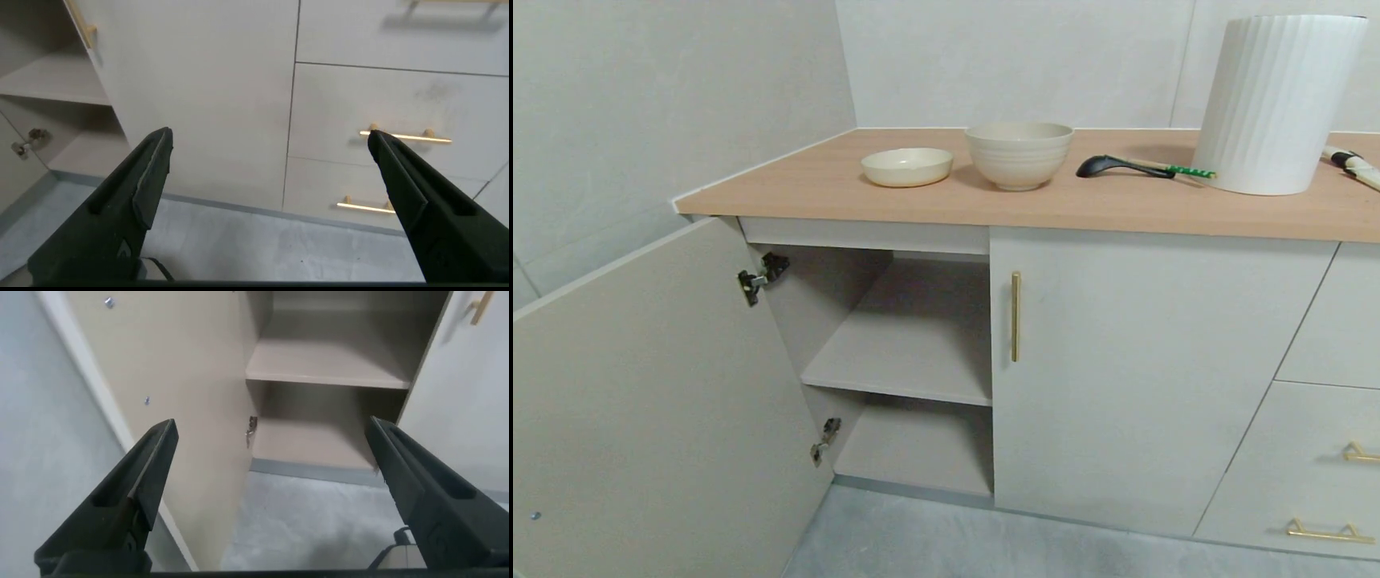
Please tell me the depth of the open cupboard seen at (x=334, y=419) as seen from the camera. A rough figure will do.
909 mm

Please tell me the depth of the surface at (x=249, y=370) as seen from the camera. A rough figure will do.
631 mm

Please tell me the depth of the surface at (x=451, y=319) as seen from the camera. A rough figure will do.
464 mm

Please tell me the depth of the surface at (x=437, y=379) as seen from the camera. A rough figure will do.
544 mm

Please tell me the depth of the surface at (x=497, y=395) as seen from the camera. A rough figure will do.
541 mm

